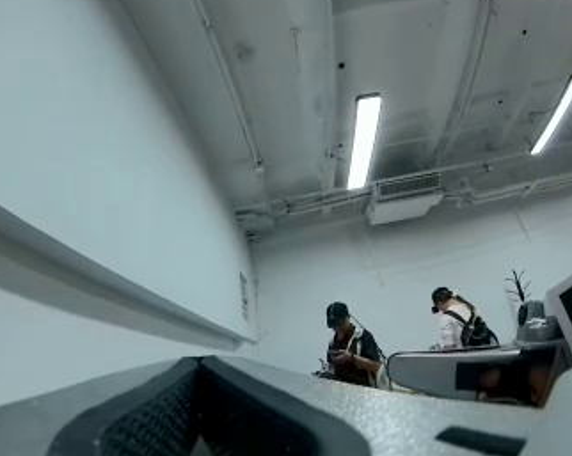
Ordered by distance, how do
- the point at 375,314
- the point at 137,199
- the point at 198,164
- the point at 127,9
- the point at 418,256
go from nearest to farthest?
1. the point at 137,199
2. the point at 127,9
3. the point at 198,164
4. the point at 375,314
5. the point at 418,256

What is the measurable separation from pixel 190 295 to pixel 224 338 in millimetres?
1289

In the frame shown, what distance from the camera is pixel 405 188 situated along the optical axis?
3.693m

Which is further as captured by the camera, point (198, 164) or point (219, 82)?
point (198, 164)

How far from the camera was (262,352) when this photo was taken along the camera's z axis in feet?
11.655

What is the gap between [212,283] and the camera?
2.022m

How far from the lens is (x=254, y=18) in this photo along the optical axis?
1.782 metres

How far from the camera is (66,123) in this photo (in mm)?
668

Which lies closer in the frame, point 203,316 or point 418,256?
point 203,316

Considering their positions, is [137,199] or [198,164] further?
[198,164]

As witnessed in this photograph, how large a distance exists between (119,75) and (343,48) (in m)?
2.036

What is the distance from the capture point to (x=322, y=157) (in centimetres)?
316.9

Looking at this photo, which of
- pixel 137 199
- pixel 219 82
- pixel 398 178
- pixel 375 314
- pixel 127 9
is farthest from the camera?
pixel 375 314

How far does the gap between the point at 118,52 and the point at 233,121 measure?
1.327 m

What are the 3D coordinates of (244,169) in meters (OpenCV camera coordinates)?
(-0.445, -0.658, 2.953)

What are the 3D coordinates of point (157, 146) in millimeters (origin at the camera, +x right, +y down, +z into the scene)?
(-742, -501, 1427)

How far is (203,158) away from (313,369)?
299.2 centimetres

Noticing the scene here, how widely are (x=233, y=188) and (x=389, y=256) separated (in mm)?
2531

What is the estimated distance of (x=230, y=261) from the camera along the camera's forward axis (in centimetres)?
274.2

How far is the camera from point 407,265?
4.081 m

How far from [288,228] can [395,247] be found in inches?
65.06

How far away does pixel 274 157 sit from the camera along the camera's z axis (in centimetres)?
315.3

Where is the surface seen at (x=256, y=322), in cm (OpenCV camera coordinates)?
(-36.1, 131.2, 365.8)
